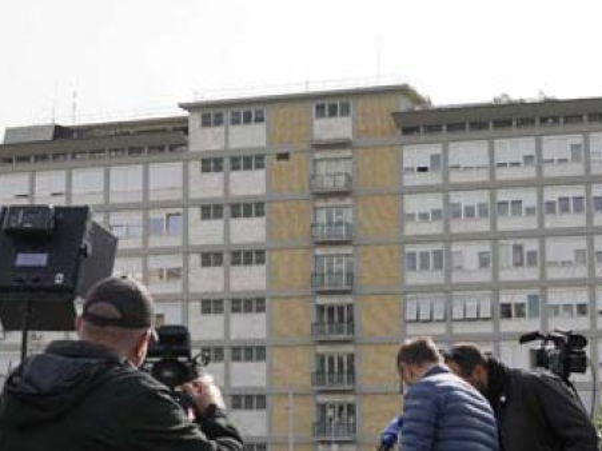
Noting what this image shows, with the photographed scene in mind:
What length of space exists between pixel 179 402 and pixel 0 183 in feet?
230

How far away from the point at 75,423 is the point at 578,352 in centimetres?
538

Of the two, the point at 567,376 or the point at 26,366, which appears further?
the point at 567,376

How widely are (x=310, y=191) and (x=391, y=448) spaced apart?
58677 mm

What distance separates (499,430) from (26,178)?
218ft

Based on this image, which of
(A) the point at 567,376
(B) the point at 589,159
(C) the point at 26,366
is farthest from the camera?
(B) the point at 589,159

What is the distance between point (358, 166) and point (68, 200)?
15.1m

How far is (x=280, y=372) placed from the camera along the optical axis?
216ft

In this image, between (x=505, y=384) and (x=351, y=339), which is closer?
(x=505, y=384)

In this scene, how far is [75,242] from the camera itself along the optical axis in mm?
6463

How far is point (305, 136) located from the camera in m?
67.5

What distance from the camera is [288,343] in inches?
2598

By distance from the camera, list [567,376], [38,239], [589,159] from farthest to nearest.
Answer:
1. [589,159]
2. [567,376]
3. [38,239]

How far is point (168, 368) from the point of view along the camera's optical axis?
182 inches

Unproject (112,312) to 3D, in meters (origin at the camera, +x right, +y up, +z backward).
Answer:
(-0.51, -0.24, -3.80)

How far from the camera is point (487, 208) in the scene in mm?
64355

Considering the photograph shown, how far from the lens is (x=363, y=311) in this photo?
214 ft

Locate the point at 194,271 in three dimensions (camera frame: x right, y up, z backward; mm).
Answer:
(-5170, -2230, -68262)

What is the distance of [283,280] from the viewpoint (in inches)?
2628

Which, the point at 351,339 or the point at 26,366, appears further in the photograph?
the point at 351,339

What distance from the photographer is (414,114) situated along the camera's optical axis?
216ft

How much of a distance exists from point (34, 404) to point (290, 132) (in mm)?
64107

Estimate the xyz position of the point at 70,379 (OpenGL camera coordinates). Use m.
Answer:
(-0.60, -0.40, -3.68)
